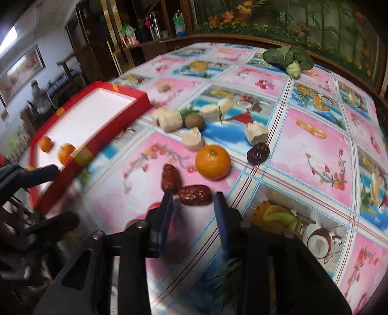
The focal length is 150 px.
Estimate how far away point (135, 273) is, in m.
0.044
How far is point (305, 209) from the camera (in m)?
0.105
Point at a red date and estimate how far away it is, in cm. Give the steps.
Location: (195, 195)
Edge pixels: (195, 184), (195, 205)
Size in the image = 205 - 184 = 21 px
Actual size ≈ 1.8 cm
Depth = focal length * actual size / size in the image = 150 * 1.8 / 21 = 12.9 cm
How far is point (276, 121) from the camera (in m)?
0.176
